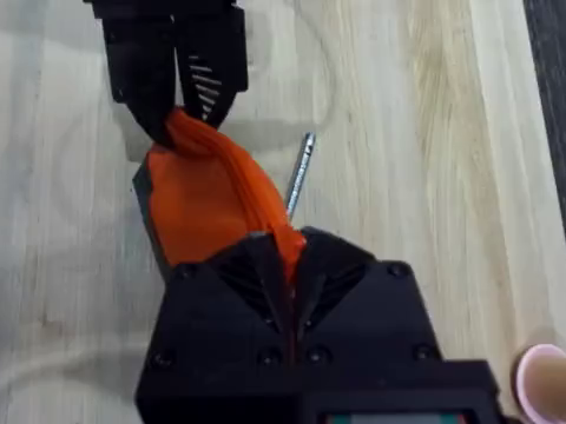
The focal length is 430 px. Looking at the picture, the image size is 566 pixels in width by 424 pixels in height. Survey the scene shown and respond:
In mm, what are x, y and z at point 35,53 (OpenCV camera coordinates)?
(-209, -135, 365)

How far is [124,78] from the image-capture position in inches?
10.43

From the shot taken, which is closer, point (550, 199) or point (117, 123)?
point (117, 123)

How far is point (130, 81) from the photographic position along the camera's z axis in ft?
0.874

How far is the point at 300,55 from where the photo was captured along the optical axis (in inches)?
17.24

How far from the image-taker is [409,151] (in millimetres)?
453

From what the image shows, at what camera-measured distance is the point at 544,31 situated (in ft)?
6.047

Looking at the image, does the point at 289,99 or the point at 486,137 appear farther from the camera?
the point at 486,137

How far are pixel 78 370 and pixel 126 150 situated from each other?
0.179m

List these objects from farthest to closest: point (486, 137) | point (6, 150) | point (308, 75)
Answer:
1. point (486, 137)
2. point (308, 75)
3. point (6, 150)

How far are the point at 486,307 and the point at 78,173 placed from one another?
40.6 cm

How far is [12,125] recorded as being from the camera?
0.348 m

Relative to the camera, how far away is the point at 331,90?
44.1 cm

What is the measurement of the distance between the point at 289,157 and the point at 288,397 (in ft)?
1.077

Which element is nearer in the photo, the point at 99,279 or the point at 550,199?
the point at 99,279

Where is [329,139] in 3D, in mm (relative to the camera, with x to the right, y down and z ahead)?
(46, -72, 428)

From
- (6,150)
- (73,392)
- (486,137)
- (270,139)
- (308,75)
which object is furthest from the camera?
(486,137)

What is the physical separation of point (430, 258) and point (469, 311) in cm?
6.6

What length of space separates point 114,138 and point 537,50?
1.984 meters

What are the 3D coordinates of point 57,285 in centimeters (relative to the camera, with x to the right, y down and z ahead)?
(-17.3, 5.7, 33.4)

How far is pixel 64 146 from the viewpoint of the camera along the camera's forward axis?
14.02 inches

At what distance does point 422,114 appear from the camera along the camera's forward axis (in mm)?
467

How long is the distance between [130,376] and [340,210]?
0.753 feet
